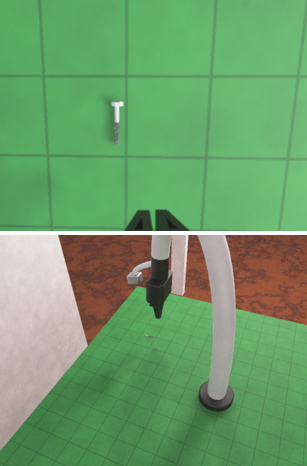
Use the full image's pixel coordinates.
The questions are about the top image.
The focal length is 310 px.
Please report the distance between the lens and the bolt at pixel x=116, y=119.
The depth is 18.7 cm.

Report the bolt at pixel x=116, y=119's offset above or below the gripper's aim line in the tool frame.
2.8 cm up.

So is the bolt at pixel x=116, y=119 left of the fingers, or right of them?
Should be left.

